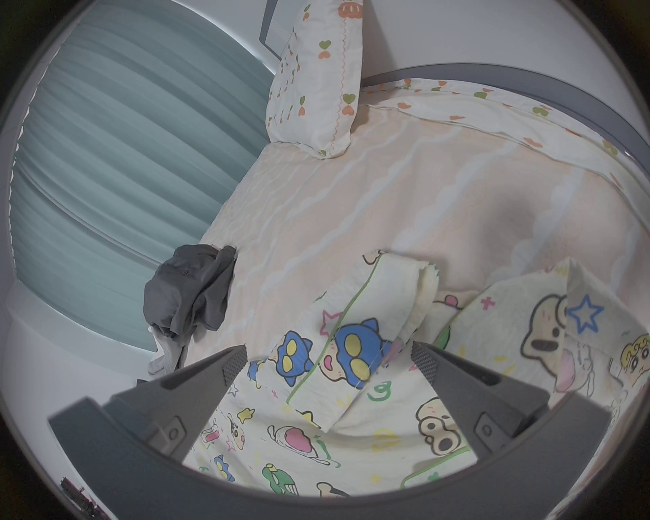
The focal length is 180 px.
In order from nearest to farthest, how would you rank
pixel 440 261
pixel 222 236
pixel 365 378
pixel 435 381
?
pixel 435 381, pixel 365 378, pixel 440 261, pixel 222 236

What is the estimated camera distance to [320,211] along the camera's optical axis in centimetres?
23.4

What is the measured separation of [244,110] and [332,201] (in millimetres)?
1240

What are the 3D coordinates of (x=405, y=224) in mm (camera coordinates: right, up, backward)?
(73, 32, -147)

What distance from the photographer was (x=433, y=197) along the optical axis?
0.450 feet

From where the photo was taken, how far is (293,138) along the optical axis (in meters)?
0.426

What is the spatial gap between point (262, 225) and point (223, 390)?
0.324m

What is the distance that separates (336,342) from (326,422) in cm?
6.1

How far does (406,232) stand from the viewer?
14.4cm

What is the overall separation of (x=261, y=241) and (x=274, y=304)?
156 mm

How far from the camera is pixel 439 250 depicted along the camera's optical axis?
119 mm

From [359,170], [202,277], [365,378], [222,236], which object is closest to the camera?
[365,378]

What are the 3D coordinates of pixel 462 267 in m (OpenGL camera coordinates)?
(0.098, -0.006, -0.104)

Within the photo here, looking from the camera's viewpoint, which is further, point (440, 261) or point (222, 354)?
point (440, 261)

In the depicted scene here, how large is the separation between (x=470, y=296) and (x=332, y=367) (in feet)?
0.321

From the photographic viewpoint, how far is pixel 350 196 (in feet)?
0.688

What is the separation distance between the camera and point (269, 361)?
5.78 inches

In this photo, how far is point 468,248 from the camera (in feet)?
0.348

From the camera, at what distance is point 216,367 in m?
0.061

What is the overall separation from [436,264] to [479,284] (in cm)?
3.5

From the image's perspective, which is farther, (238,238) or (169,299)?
(238,238)

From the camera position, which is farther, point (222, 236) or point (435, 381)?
point (222, 236)

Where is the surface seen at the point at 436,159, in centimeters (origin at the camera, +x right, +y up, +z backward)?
(11.8, 10.6, -14.9)
